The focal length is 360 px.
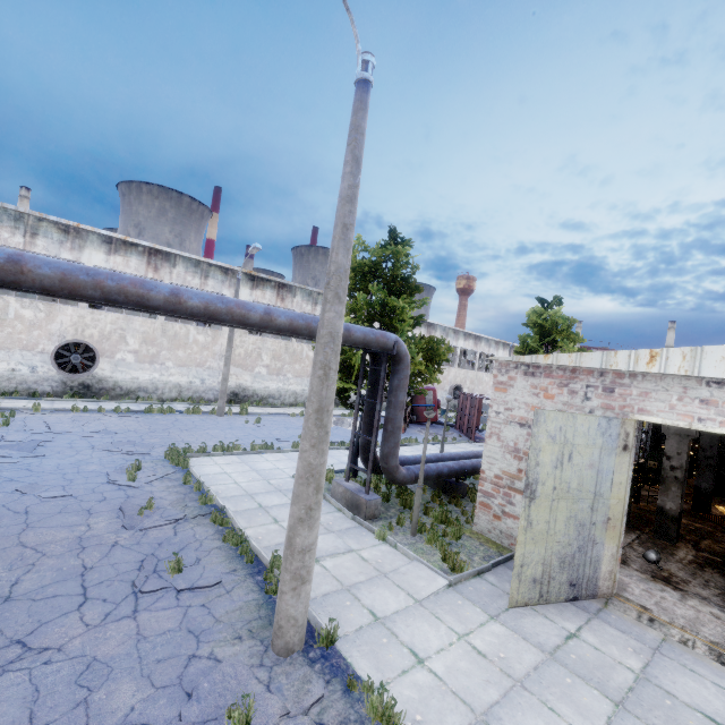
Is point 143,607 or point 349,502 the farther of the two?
point 349,502

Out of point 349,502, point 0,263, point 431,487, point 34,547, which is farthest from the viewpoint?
point 431,487

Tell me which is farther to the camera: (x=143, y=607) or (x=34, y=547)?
(x=34, y=547)

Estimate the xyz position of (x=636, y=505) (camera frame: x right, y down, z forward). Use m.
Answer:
(11.26, 5.90, 14.92)

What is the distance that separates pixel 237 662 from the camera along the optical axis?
5.07 metres

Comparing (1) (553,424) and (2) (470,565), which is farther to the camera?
(2) (470,565)

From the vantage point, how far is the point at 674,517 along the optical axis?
37.1 feet

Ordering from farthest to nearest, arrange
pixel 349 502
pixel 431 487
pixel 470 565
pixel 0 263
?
pixel 431 487 → pixel 349 502 → pixel 470 565 → pixel 0 263

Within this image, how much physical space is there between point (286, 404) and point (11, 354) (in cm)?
1686

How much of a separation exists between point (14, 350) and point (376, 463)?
21.2 m

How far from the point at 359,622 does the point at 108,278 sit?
7.27 m

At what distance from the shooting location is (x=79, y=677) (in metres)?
4.53

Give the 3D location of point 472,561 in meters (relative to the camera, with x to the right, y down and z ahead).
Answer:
(2.67, 4.80, 8.76)

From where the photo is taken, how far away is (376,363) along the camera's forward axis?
11.6 metres

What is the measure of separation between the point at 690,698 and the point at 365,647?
16.4ft

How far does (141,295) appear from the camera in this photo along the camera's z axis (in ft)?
21.3

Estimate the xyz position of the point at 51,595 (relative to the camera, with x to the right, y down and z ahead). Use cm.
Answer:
(-501, 375, 584)

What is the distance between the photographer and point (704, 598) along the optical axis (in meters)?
8.29

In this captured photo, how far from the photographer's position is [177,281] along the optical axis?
2428cm

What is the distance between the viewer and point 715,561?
1045cm

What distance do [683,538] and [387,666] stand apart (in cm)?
1219

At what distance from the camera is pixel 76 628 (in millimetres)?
5270

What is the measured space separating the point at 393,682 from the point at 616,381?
24.3ft
